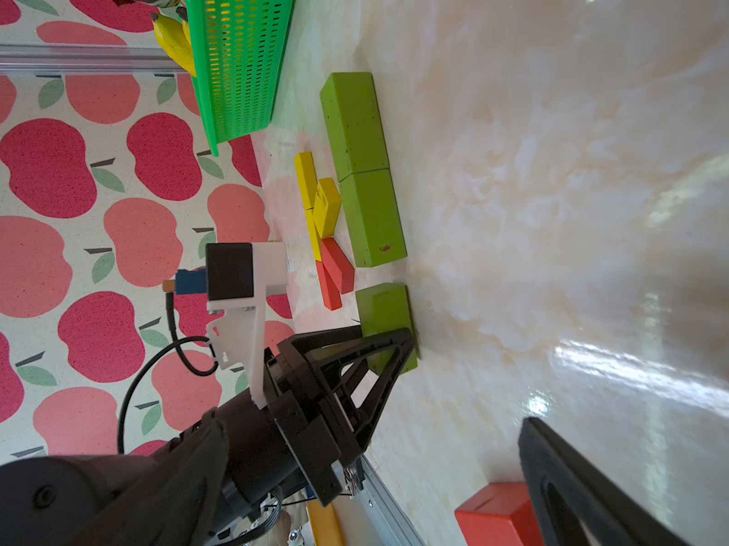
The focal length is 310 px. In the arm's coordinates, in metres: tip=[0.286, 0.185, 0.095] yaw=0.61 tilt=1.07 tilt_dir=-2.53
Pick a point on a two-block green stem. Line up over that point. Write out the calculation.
Two-block green stem: pixel (363, 169)
Spot straight below the gripper: (552, 343)
Error right in the picture ~ -0.135 m
Error up in the picture ~ 0.048 m
Picture right, in the arm's axes = (cos(yaw), sin(yaw)) = (cos(0.61), sin(0.61)) = (0.820, 0.573)
Picture up, in the arm's axes = (-sin(yaw), cos(yaw)) = (-0.573, 0.820)
Move = error right * picture right + error up * picture up = -0.135 * (0.820, 0.573) + 0.048 * (-0.573, 0.820) = (-0.138, -0.038) m
Goal = tip + move = (0.286, 0.185) + (-0.138, -0.038) = (0.148, 0.147) m
Distance to move = sqrt((-0.138)**2 + (-0.038)**2) = 0.143 m
Already lined up (within 0.02 m)? 0.143 >= 0.02, so no
